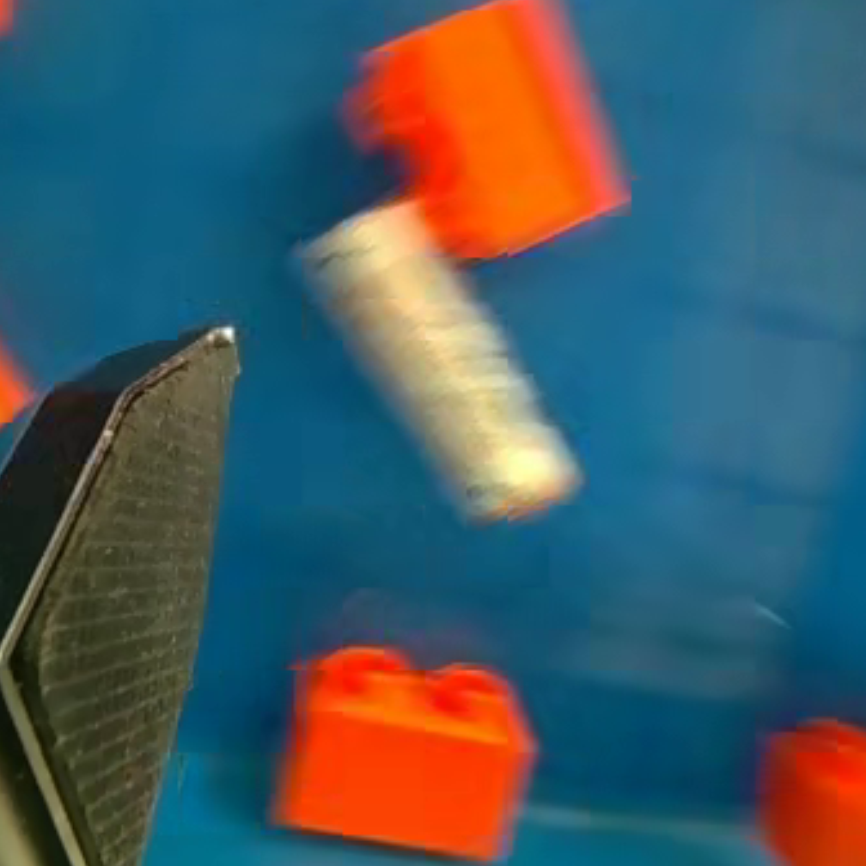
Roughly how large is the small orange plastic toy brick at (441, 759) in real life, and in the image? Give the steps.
Physical size ≈ 3.3 cm
Edge pixels: (296, 730), (526, 776)
Size in the image = √((526 − 296)² + (776 − 730)²) = 235 px
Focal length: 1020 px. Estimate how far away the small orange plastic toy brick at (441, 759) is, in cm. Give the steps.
Depth = focal length × physical size ÷ size in the image = 1020 × 3.3 ÷ 235 = 14.3 cm
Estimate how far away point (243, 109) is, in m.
0.137
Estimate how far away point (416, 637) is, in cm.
15.0
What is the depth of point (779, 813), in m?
0.158
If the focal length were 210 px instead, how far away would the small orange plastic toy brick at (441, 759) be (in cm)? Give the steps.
Depth = focal length × physical size ÷ size in the image = 210 × 3.3 ÷ 235 = 2.9 cm
